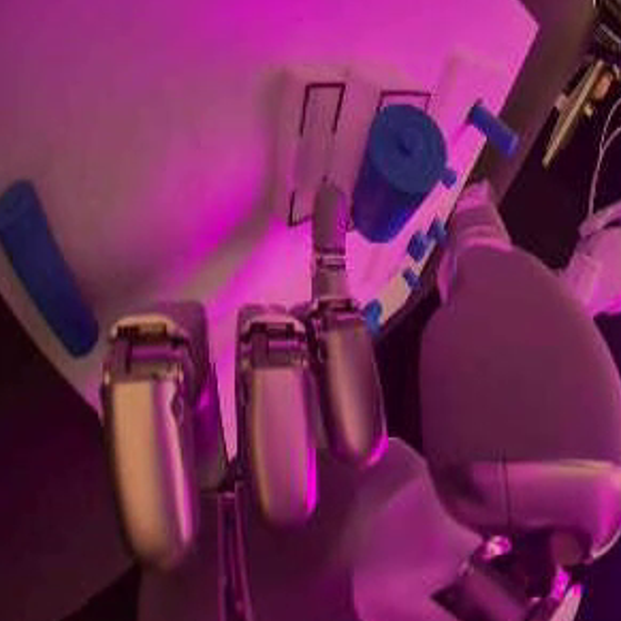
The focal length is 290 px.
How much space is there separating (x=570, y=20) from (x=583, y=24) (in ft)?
0.411

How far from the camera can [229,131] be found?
0.095 meters

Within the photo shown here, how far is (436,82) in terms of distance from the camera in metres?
0.140

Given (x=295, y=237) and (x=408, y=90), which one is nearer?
(x=408, y=90)

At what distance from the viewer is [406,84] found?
110 millimetres

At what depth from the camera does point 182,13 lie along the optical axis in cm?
6.1

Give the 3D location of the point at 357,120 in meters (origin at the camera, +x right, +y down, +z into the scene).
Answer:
(0.017, -0.063, 0.108)

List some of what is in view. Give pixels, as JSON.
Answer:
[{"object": "blue bar", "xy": [45, 267]}]

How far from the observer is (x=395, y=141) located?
0.343ft

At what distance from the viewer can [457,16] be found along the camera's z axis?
11.2 centimetres

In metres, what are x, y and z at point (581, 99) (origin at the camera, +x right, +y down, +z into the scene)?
(1.292, -0.835, 0.821)

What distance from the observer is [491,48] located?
148mm

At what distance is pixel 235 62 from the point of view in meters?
0.080

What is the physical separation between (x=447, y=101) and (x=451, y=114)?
0.015m

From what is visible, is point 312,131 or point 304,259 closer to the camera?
point 312,131

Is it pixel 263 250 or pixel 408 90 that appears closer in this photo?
pixel 408 90

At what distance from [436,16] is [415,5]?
0.020 metres

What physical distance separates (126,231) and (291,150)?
66 millimetres
